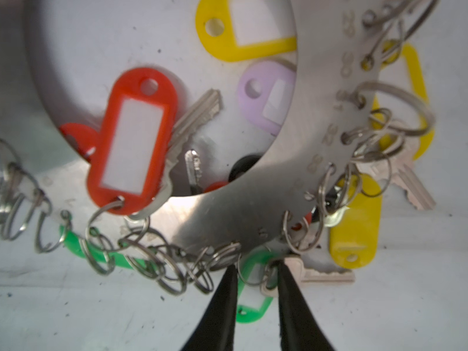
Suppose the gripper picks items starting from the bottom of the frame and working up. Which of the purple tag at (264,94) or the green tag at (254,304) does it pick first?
The green tag.
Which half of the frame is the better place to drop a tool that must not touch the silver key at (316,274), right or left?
Left.
